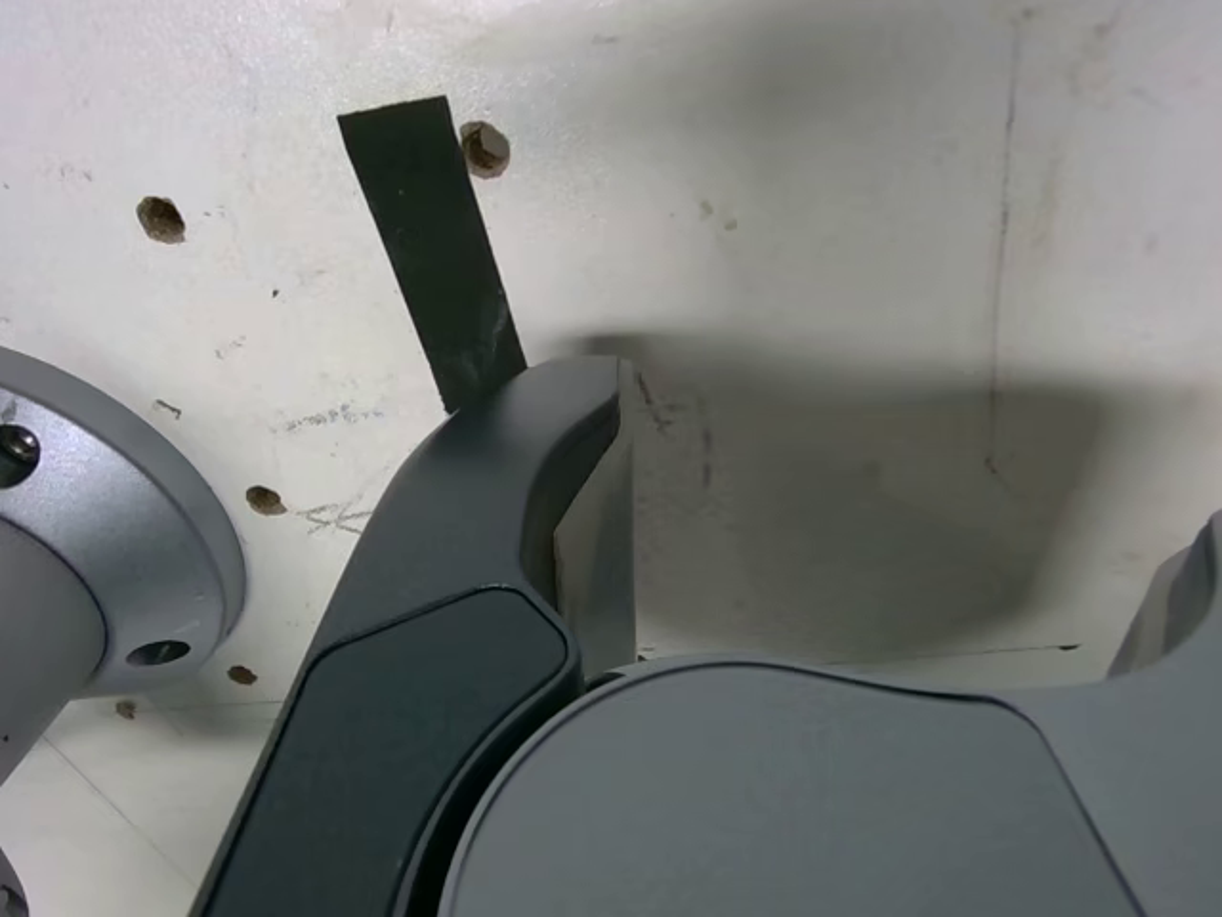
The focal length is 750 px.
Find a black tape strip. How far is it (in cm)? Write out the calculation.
Pixel: (430, 249)
Edge pixels: (393, 265), (488, 237)
Span in pixels = sqrt((488 - 393)^2 + (265 - 237)^2) = 99 px
True span ≈ 1.9 cm
Depth = focal length * true span / span in pixels = 750 * 1.9 / 99 = 14.4 cm
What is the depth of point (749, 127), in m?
0.122
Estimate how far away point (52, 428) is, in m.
0.153
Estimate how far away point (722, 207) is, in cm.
13.0
